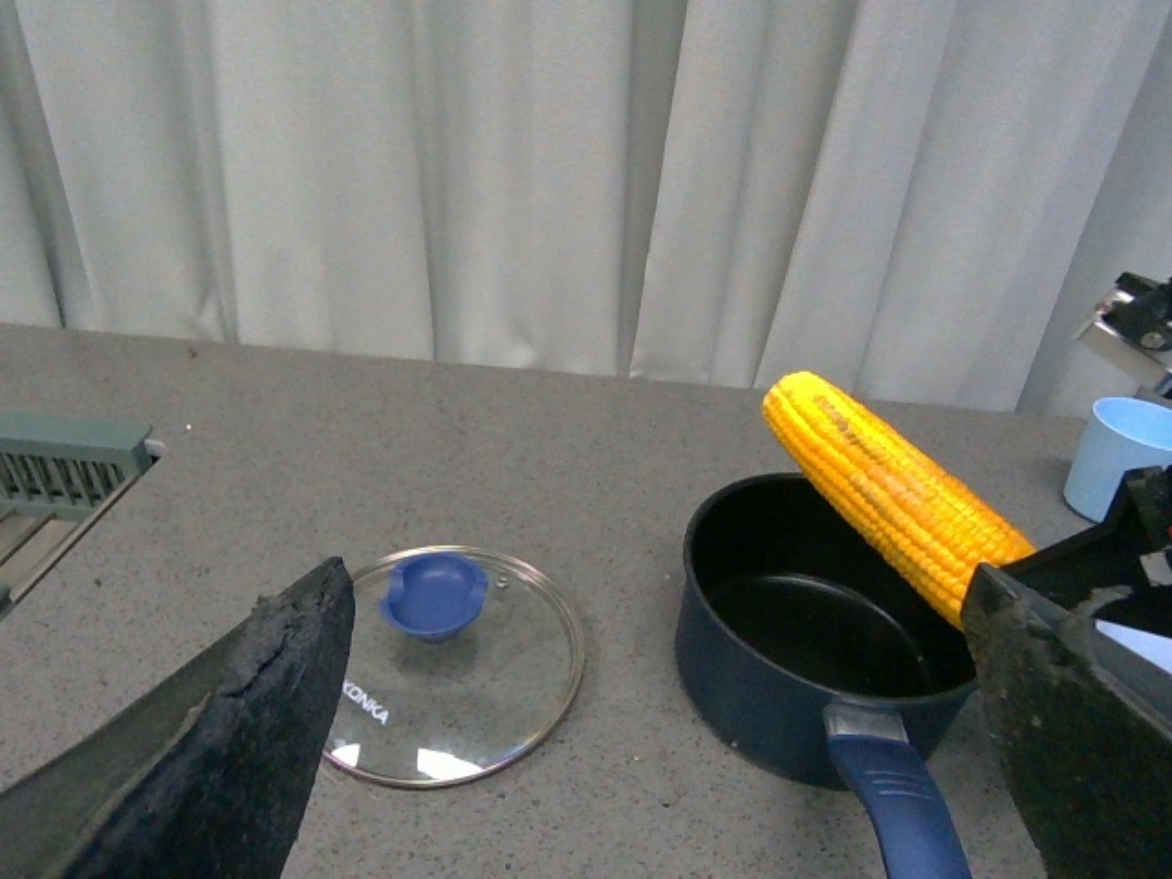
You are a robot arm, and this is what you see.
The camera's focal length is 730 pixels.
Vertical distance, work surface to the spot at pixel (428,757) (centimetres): 0.0
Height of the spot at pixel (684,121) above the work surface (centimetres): 24.5
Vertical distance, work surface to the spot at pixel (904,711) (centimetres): 8.2
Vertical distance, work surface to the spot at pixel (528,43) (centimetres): 29.1
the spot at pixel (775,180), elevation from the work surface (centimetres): 20.0
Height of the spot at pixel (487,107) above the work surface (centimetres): 24.1
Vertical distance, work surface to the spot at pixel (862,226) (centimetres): 17.3
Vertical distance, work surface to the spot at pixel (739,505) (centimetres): 7.6
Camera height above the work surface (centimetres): 34.7
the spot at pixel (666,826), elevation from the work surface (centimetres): 0.0
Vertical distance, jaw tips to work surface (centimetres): 27.5
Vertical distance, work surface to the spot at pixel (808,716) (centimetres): 6.2
